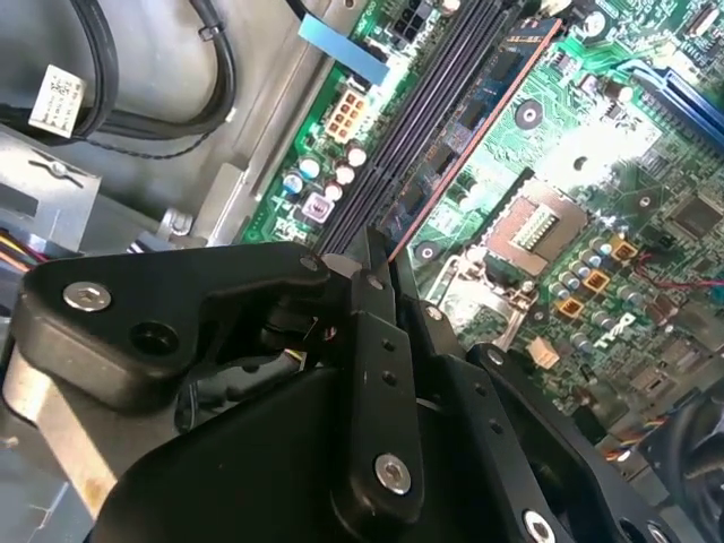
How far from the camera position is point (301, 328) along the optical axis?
0.108 metres

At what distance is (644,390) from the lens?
25.9cm

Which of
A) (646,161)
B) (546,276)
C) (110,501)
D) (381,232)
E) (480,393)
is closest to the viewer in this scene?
(110,501)

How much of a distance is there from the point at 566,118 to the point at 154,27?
0.571 feet

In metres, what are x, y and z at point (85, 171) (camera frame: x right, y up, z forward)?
(-0.091, 0.033, 0.145)

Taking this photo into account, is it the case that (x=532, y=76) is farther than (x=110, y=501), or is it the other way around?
(x=532, y=76)

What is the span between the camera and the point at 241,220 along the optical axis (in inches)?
8.30

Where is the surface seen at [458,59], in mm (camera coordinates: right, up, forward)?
(38, 82, 172)

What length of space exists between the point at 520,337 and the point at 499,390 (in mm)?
151

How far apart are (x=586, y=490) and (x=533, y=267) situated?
151mm

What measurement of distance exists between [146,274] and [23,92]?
16.3 centimetres

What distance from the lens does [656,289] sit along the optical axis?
234mm

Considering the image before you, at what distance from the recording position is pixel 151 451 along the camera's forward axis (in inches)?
2.33

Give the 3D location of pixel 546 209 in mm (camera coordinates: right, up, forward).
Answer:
(86, 28, 207)

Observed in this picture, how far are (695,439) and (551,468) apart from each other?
0.527ft

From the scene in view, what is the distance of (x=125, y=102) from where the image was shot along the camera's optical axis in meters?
0.190

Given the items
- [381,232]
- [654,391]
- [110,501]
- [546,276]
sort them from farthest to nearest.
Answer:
1. [654,391]
2. [546,276]
3. [381,232]
4. [110,501]

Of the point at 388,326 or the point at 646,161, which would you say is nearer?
the point at 388,326

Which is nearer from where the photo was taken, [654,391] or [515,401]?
[515,401]

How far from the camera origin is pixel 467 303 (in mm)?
230

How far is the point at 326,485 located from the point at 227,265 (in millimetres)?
49

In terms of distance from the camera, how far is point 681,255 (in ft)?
0.739

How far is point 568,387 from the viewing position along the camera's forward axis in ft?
0.866
